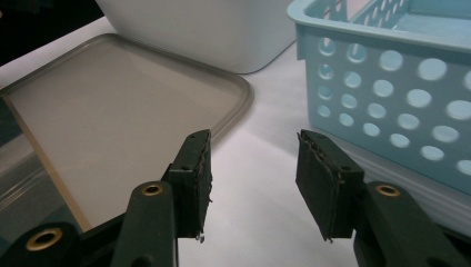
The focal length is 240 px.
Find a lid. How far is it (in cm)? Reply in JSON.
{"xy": [108, 108], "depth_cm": 24.6}
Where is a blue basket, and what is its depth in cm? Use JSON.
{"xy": [387, 56], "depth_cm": 10.3}
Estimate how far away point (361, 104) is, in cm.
13.1
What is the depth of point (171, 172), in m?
0.071
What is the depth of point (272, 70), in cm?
23.4
